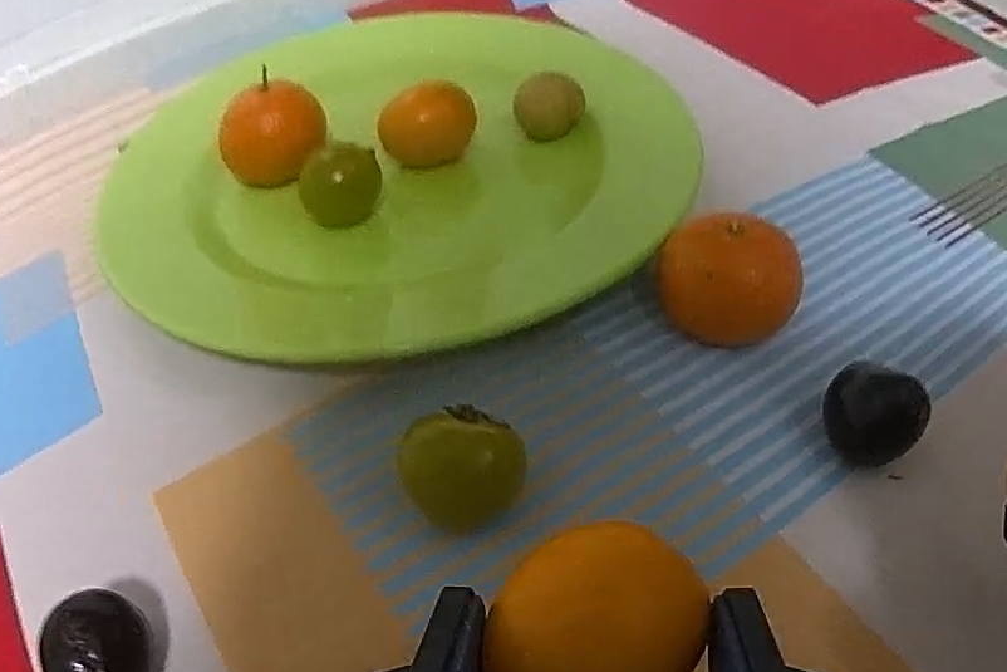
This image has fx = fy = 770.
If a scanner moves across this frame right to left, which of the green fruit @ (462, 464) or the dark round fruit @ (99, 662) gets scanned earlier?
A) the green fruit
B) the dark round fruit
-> A)
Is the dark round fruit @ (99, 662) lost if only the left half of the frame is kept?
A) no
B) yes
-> A)
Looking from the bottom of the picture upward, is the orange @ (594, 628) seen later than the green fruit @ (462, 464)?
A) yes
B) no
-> B)
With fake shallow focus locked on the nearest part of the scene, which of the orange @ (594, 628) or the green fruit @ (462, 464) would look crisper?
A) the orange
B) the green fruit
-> A)
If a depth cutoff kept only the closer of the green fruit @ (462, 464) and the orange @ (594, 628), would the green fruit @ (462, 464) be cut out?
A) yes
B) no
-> A)
